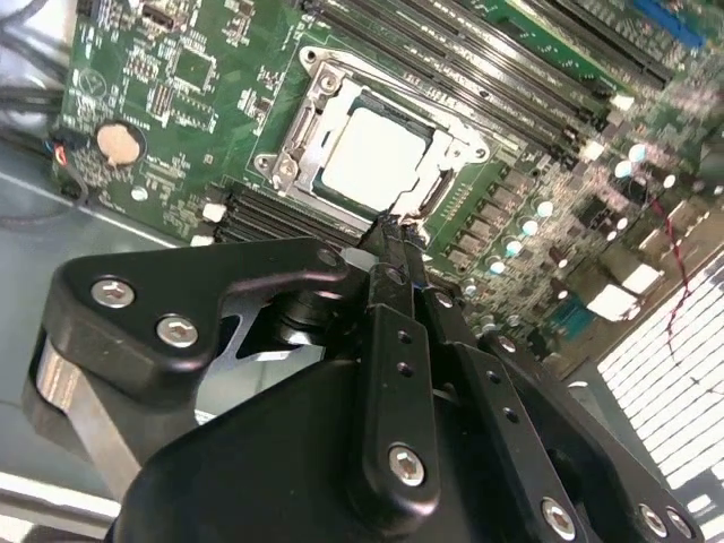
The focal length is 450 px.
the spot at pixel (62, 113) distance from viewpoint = 8.5 in
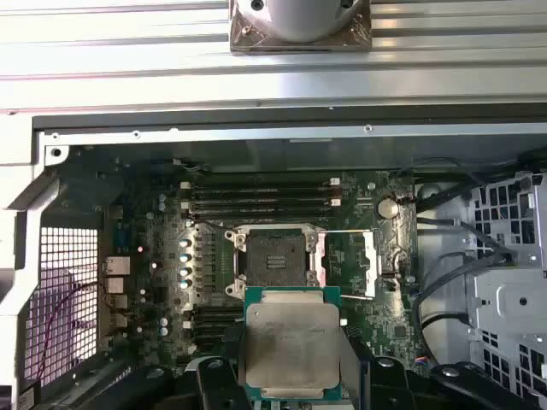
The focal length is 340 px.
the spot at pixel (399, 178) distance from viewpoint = 13.6 in
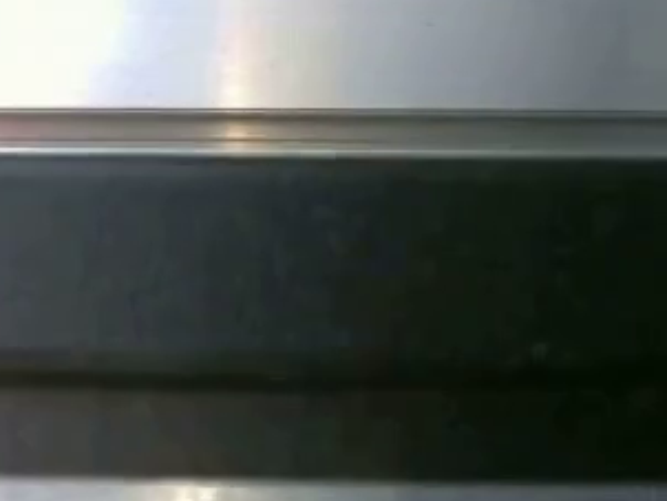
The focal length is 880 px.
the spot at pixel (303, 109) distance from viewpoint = 8.4 in
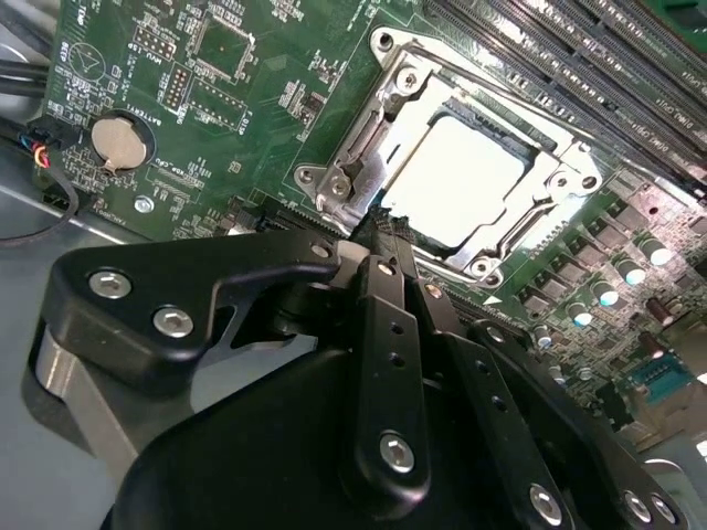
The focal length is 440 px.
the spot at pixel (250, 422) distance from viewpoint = 2.5 in
